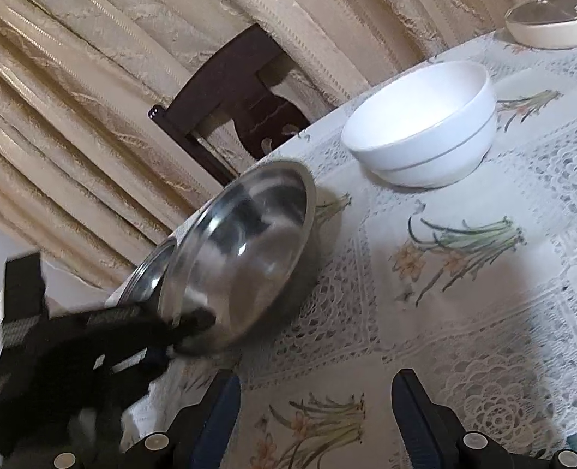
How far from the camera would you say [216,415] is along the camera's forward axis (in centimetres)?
8.8

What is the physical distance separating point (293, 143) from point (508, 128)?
0.296 m

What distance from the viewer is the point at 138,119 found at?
0.758m

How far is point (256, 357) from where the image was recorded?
22.1 cm

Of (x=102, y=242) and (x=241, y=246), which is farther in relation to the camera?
(x=102, y=242)

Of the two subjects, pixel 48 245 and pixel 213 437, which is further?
pixel 48 245

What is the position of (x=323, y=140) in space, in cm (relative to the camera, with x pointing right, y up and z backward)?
(4.2, 12.0, -41.1)

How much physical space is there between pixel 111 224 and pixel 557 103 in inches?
39.82

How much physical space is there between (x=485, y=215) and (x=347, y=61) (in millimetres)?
469

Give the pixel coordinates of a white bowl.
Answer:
(423,123)

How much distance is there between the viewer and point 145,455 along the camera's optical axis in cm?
6.5

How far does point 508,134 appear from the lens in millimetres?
197

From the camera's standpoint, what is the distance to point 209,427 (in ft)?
0.265

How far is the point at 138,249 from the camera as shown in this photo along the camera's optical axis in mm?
950

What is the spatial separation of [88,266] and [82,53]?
0.744 m

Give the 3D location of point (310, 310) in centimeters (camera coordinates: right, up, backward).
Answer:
(1.4, -5.0, -21.6)

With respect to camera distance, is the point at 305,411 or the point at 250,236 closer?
the point at 305,411

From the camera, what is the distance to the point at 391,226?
0.218 metres
